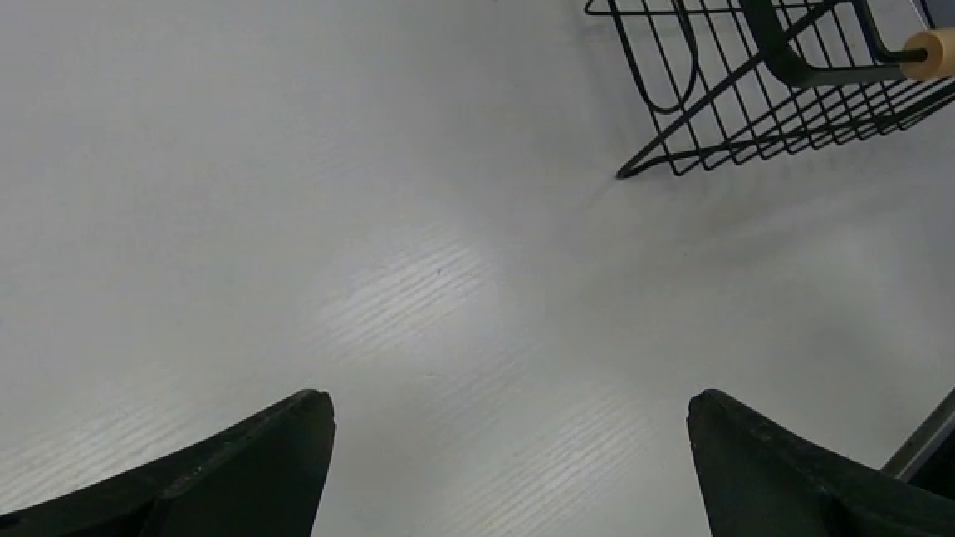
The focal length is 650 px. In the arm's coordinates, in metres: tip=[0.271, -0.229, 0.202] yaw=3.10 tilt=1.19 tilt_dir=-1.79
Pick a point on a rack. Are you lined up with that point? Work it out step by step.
Rack: at (703, 17)
Where the gripper would land if lowered vertically: (373, 453)
Error right in the image: about 0.218 m
Error up in the image: about 0.317 m
Image right, in the arm's axes = (cos(yaw), sin(yaw)) = (cos(3.10), sin(3.10)) = (-0.999, 0.042)
Image up, in the arm's axes = (-sin(yaw), cos(yaw)) = (-0.042, -0.999)
Move = error right * image right + error up * image up = 0.218 * (-0.999, 0.042) + 0.317 * (-0.042, -0.999) = (-0.231, -0.308) m
Goal = tip + move = (0.271, -0.229) + (-0.231, -0.308) = (0.040, -0.537) m
Distance to move = sqrt((-0.231)^2 + (-0.308)^2) = 0.385 m
Lined up (within 0.02 m)? 0.385 >= 0.02, so no
